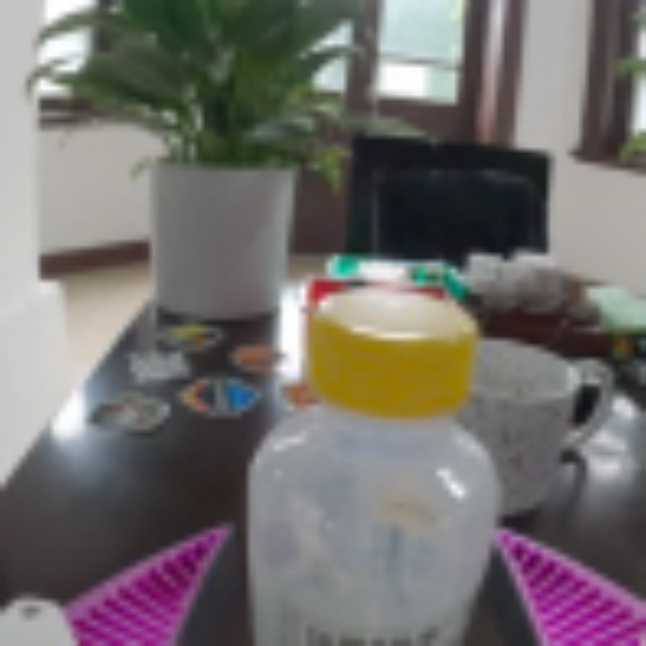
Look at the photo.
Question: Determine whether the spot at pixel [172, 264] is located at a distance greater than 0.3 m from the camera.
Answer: yes

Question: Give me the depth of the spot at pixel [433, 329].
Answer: The spot at pixel [433, 329] has a depth from the camera of 0.125 m.

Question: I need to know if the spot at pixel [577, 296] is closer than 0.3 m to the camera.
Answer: no

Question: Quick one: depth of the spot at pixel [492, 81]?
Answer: The range from the camera to the spot at pixel [492, 81] is 3.147 m.

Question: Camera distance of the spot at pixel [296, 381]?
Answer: The picture puts the spot at pixel [296, 381] at a depth of 0.470 m.

